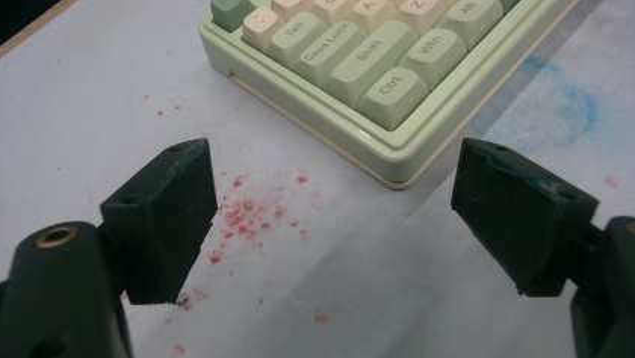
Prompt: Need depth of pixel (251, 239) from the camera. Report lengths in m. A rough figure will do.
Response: 0.14 m

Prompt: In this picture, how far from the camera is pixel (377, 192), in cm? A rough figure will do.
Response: 13 cm

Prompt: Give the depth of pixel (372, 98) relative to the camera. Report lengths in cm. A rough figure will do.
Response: 12 cm

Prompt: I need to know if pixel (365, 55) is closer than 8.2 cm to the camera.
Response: No

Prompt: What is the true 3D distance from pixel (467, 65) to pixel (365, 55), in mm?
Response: 39 mm

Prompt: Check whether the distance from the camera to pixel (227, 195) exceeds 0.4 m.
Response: No

